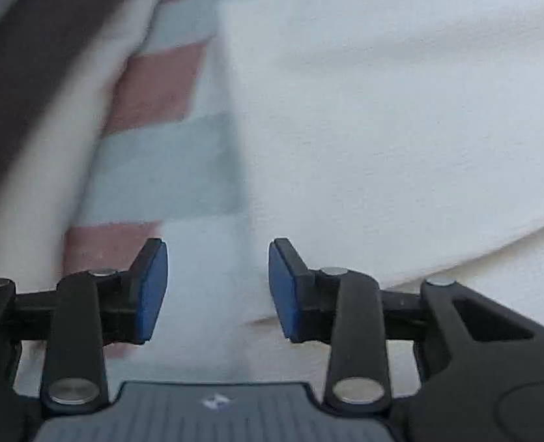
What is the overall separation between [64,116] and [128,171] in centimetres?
4.4

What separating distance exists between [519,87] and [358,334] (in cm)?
14.6

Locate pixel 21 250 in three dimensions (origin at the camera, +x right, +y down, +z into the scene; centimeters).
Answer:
(-10.4, 1.5, 18.5)

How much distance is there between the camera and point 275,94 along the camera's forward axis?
220 millimetres

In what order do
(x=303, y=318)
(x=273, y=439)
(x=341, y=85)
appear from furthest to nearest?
1. (x=341, y=85)
2. (x=303, y=318)
3. (x=273, y=439)

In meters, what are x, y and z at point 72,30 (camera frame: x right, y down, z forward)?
(-0.105, -0.099, 0.227)

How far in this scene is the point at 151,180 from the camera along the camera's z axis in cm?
23.6

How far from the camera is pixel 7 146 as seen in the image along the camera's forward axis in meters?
0.18

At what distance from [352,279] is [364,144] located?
0.10m

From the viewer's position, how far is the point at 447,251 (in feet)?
0.50

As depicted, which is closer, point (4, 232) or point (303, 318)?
point (303, 318)

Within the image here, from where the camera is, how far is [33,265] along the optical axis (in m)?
0.19

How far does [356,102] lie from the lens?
0.662 feet

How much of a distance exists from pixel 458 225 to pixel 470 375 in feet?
0.31

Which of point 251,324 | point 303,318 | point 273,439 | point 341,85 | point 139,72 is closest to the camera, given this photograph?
point 273,439

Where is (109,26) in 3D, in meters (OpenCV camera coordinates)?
(-0.098, -0.116, 0.264)

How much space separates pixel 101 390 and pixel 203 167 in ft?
0.57

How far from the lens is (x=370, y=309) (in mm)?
93

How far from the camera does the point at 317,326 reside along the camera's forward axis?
0.11m

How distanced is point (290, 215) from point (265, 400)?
0.399 feet

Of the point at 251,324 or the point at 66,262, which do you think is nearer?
the point at 251,324

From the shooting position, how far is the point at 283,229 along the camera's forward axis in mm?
180

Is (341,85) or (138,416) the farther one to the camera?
(341,85)
